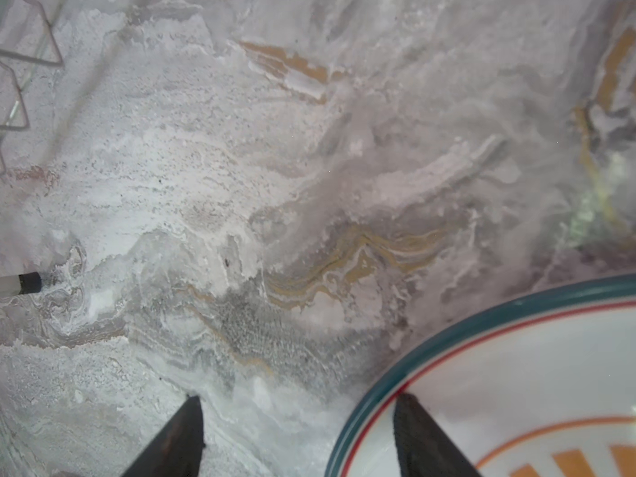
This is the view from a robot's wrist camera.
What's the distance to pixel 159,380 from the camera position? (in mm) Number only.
177
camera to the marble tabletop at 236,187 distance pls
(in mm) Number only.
142
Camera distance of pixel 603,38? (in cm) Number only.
8.7
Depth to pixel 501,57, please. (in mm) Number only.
97
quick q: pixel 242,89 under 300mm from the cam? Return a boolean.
True
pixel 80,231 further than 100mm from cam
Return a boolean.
True
